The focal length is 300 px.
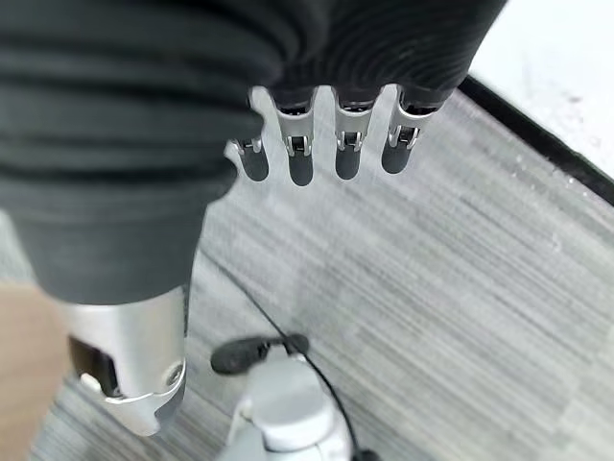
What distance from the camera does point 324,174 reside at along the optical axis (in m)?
0.654

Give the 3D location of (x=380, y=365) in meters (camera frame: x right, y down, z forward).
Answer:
(0.174, 0.238, 0.599)

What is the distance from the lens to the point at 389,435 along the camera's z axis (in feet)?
1.904

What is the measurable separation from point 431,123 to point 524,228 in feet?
0.982

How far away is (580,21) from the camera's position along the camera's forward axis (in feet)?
1.455

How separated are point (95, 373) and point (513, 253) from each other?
0.745 metres

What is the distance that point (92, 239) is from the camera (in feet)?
0.253

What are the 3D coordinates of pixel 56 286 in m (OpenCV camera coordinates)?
(-0.070, 0.012, 0.088)

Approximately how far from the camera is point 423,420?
0.584m

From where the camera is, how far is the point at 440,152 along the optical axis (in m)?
0.662

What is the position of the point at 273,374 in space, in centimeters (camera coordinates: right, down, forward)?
(-2.1, 14.4, 33.7)

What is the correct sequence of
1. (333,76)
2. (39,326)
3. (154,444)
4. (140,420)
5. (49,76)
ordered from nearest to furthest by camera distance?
1. (49,76)
2. (333,76)
3. (140,420)
4. (39,326)
5. (154,444)

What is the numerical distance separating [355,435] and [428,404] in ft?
0.507

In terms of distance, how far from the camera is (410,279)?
2.043 feet

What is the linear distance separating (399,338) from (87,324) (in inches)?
23.69

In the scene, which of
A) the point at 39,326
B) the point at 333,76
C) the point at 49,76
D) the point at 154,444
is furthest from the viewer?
the point at 154,444

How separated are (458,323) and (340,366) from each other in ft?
0.835

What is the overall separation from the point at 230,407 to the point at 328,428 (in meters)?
0.370

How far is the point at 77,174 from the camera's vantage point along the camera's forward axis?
0.209 ft

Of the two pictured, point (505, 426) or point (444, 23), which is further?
point (505, 426)

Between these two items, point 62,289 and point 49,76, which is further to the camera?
point 62,289

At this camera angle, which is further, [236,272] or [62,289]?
[236,272]

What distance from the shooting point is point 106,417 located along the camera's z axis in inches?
22.85
